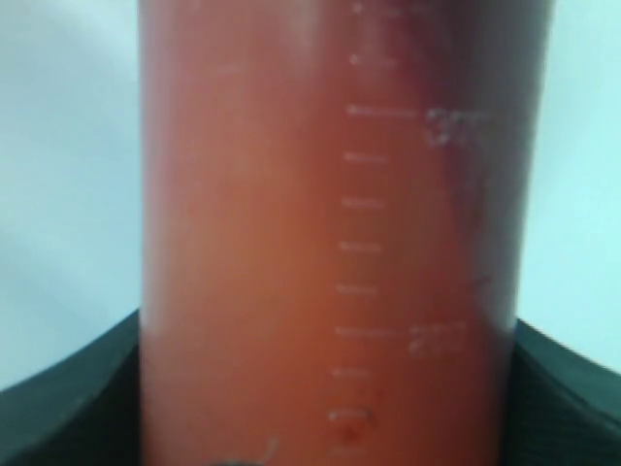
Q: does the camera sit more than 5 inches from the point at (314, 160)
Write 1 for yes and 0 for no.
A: 0
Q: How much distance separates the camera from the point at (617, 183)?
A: 15.4 inches
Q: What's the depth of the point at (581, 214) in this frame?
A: 16.4 inches
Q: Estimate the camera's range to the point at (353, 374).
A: 2.8 inches
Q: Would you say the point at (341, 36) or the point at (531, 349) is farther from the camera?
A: the point at (531, 349)
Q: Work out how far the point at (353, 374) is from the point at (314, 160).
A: 1.3 inches
